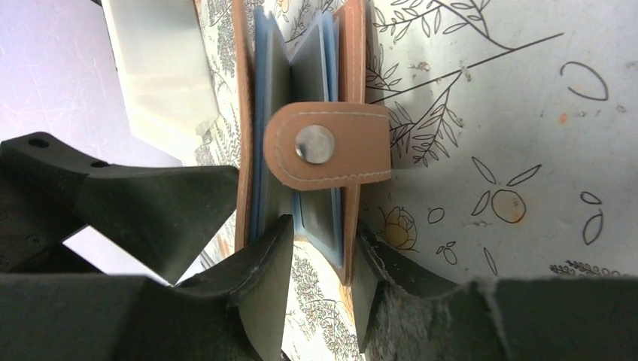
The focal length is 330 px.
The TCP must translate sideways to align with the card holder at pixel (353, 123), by 0.010 meters to the right.
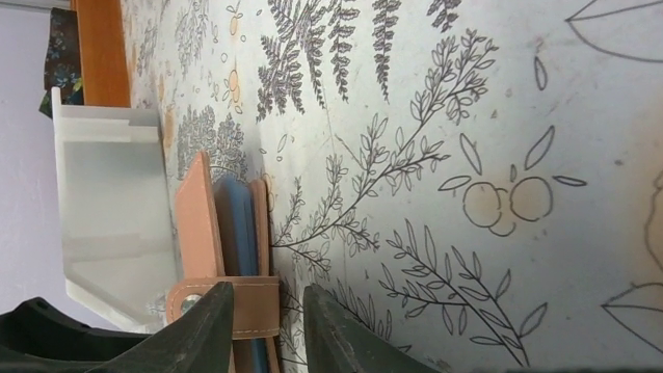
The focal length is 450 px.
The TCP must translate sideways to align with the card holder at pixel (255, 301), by 0.005 meters to the left.
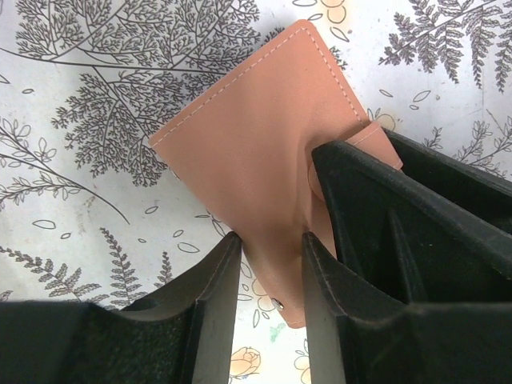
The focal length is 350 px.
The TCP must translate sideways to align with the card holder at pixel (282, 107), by 0.004 meters to the right.
